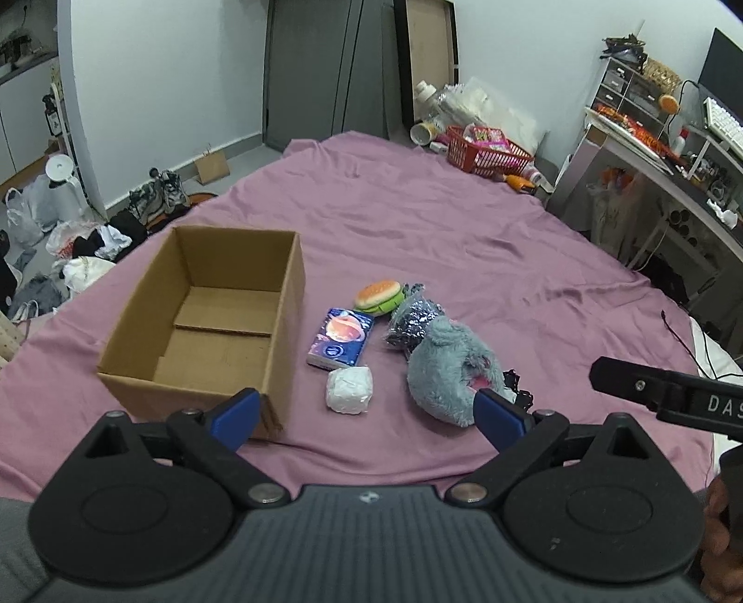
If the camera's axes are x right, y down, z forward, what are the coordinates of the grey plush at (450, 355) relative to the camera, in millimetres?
(68, 38, 279)
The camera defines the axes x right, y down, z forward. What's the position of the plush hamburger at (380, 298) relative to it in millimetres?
(13, -12, 368)
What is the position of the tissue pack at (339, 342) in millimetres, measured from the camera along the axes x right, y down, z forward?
(-28, 32, 338)
